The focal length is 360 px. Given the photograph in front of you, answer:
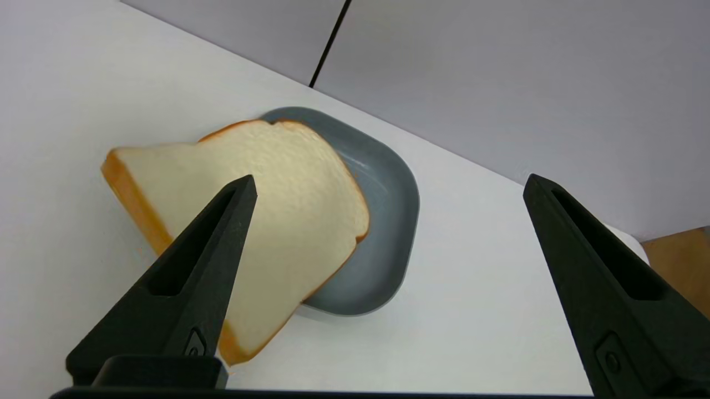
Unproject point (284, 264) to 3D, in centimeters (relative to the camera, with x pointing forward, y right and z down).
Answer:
(19.3, -3.9, 3.3)

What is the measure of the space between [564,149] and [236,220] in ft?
0.992

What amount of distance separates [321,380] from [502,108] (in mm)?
239

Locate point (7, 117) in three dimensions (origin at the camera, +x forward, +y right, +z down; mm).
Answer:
(210, -206, -50)

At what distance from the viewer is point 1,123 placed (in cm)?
20.8

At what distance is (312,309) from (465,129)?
198mm

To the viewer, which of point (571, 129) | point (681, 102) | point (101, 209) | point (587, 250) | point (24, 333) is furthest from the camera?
point (571, 129)

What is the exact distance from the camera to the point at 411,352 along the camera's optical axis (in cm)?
25.2

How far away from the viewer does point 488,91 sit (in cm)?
27.1

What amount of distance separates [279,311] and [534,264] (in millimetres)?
252

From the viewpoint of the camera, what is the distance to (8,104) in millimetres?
213

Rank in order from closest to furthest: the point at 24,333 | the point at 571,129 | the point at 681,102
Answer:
the point at 24,333 → the point at 681,102 → the point at 571,129

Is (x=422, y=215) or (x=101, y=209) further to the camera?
(x=422, y=215)

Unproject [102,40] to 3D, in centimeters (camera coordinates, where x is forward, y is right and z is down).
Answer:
(25.2, -18.0, -11.4)

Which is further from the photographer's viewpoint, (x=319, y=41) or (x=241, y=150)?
(x=319, y=41)

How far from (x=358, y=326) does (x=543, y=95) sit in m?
0.214

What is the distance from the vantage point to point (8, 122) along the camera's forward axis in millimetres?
210

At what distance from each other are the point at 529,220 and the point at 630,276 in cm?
29.3

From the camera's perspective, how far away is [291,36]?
0.266 meters

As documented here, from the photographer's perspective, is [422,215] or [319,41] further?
[422,215]

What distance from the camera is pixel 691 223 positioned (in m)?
0.365

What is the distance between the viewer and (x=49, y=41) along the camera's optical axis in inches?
9.34

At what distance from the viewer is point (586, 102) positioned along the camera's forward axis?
10.31 inches
